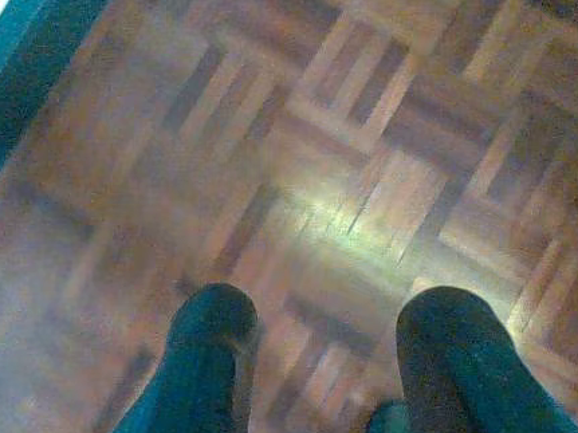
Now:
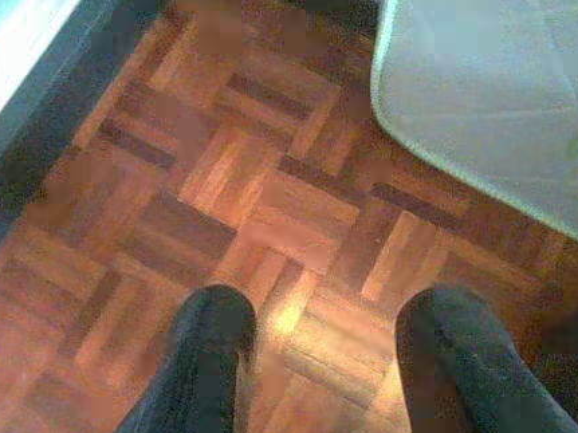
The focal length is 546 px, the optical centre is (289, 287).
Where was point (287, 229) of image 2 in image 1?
[391, 7]
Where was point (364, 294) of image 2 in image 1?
[466, 75]
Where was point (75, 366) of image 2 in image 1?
[178, 135]
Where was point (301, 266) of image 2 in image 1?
[403, 44]
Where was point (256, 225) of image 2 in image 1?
[359, 2]
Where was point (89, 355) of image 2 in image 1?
[191, 125]
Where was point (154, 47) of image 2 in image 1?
out of view
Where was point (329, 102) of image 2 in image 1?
out of view
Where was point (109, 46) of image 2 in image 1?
out of view
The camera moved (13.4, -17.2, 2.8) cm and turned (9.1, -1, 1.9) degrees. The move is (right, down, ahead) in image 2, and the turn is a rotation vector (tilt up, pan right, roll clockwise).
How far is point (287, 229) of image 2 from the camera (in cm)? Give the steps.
Match in image 1: (391, 7)
Lens distortion: small
With the camera's turn undone = (391, 7) rotated by (-9.1, 1, -1.9) degrees = (387, 105)
Parallax in y = 105 − 229 = -124 px
Pixels from centre = 105 − 287 = -182 px
Depth = (focal length × move down − pixels from centre × move ahead) ÷ parallax = (546 × (-17.2) − (-182) × 2.8) ÷ (-124) = (-9391.2 − (-509.6)) ÷ (-124) = -8881.6 ÷ (-124) = 71.6 cm
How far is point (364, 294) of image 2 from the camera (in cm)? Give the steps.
Match in image 1: (466, 75)
Lens distortion: small
With the camera's turn undone = (466, 75) rotated by (-9.1, 1, -1.9) degrees = (462, 163)
Parallax in y = 163 − 294 = -131 px
Pixels from centre = 163 − 287 = -124 px
Depth = (focal length × move down − pixels from centre × move ahead) ÷ parallax = (546 × (-17.2) − (-124) × 2.8) ÷ (-131) = (-9391.2 − (-347.2)) ÷ (-131) = -9044 ÷ (-131) = 69.0 cm
